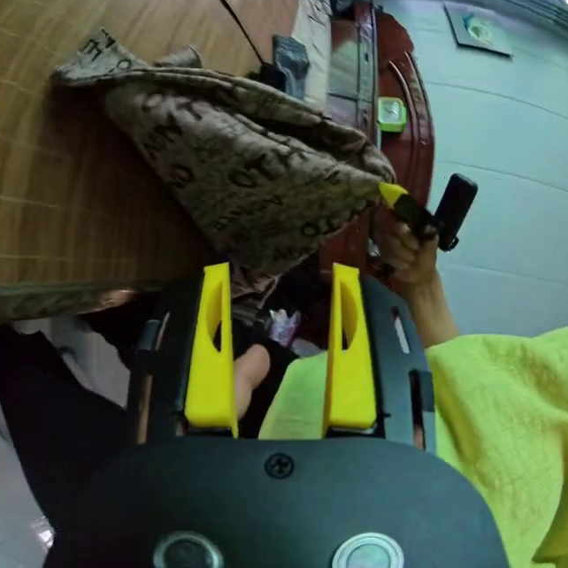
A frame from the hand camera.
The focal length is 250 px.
Query: In this picture, how far from the camera is the point at (496, 289)?
Result: Approximately 1.117 m.
Query: Report the point-to-point distance between the point at (410, 67) and the point at (498, 282).
Result: Approximately 1.472 m.
Query: Is the point at (315, 319) more in the foreground than the point at (280, 300)? Yes or no?
Result: No.
